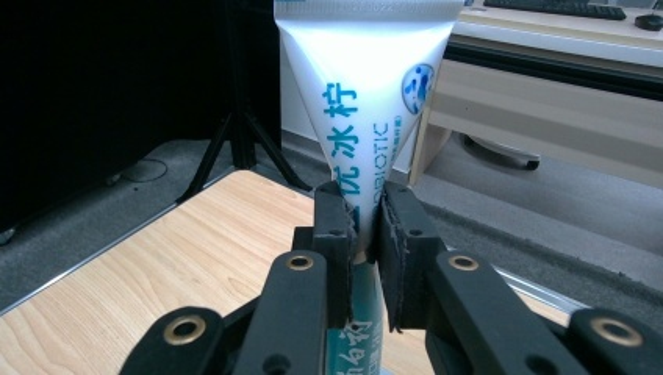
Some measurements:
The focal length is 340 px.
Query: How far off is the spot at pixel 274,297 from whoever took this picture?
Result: 6.0 cm.
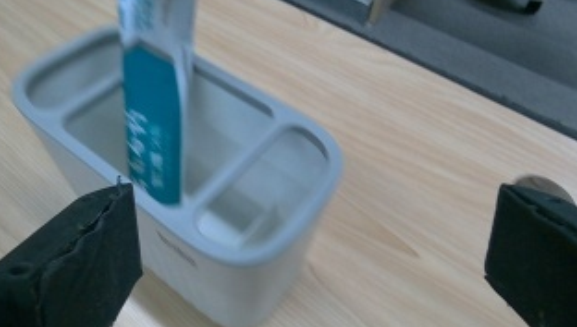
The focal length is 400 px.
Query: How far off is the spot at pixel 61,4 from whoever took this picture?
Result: 40.3 cm.
